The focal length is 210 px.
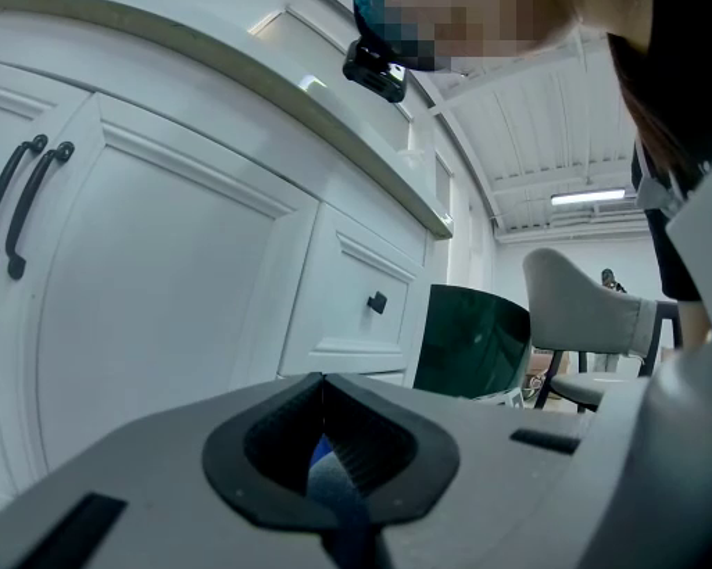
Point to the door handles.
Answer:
[24, 201]

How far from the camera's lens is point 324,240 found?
264 millimetres

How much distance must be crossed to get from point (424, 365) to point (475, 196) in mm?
3011

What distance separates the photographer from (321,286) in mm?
265

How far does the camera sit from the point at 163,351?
0.141m

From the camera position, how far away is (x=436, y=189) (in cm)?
213.5

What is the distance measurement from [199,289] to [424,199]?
0.403 metres

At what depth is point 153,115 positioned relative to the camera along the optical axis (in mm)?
109

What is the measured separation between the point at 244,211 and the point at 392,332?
0.322 meters

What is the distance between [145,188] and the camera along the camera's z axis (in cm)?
12.1

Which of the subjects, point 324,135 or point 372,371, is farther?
point 372,371

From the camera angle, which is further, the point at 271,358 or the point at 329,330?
the point at 329,330

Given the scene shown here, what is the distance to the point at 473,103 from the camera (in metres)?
1.724

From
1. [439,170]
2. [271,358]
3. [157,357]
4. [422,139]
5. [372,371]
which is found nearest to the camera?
[157,357]

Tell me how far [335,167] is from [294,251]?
148 millimetres

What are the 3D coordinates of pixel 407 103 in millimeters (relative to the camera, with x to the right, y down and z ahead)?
(573, -1773, 1674)

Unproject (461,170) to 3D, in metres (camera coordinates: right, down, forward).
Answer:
(1.407, -1.453, 2.419)

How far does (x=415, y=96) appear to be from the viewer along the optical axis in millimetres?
1607
